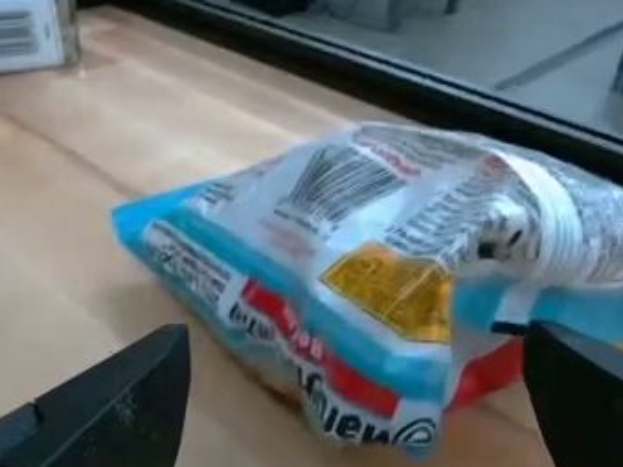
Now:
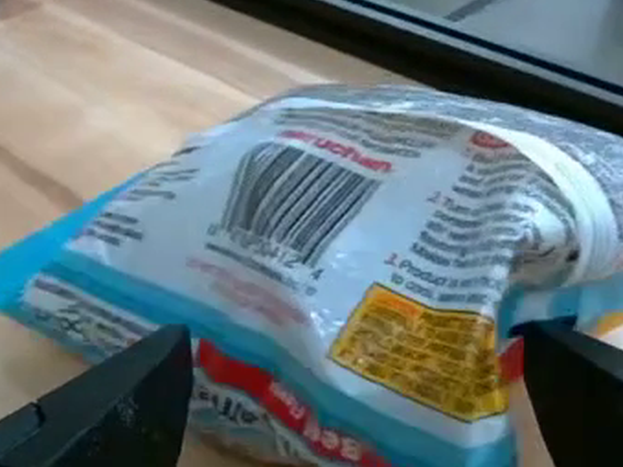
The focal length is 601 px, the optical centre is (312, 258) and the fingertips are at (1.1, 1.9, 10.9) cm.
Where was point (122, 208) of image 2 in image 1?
[224, 181]
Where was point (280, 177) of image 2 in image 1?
[337, 165]
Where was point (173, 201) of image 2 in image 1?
[261, 177]
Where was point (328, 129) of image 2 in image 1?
[386, 142]
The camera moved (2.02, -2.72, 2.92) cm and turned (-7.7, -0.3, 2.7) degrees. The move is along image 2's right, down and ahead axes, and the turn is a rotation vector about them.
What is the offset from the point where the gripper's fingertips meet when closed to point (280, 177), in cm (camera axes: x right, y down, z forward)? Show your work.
Match in image 1: (337, 165)
Lens distortion: small
With the camera's turn undone = (337, 165) rotated by (7.7, 0.3, -2.7) degrees = (334, 79)
Shift in y = 79 − 177 = -98 px
Pixels from centre = 79 − 258 = -179 px
Depth = (focal length × move down − pixels from centre × move ahead) ÷ shift = (601 × (-2.72) − (-179) × 2.92) ÷ (-98) = (-1634.72 − (-522.68)) ÷ (-98) = -1112.04 ÷ (-98) = 11.3 cm
Right of the camera = (x − centre x) × depth ÷ focal length = (280 − 312) × 11.3 ÷ 601 = -0.6 cm
Down from the camera = (y − centre y) × depth ÷ focal length = (177 − 258) × 11.3 ÷ 601 = -1.5 cm
From the fingertips = (right, down, depth) − fingertips = (-0.6, -1.5, 11.3) − (1.1, 1.9, 10.9) = (-1.7, -3.4, 0.4) cm
Would the fingertips close on that exact spot? no
